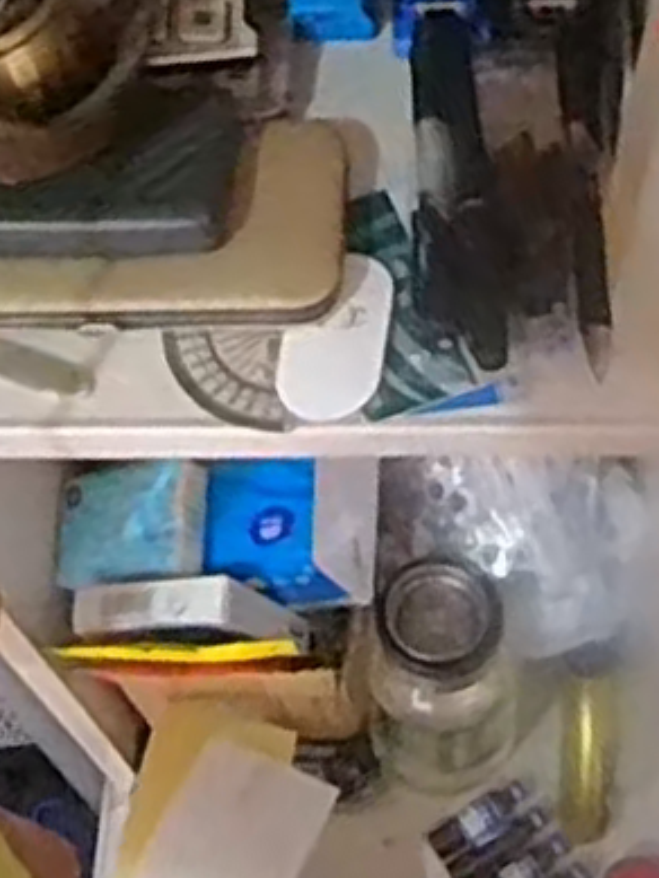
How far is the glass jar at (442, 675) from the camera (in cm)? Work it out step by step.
Endpoints: (443, 556), (442, 794)
Actual span ≈ 13.5 cm
Span in the image = √((443 - 442)² + (794 - 556)²) = 238 px
Focal length ≈ 1420 px
Distance = focal length × actual span / span in the image = 1420 × 13.5 / 238 = 80.5 cm
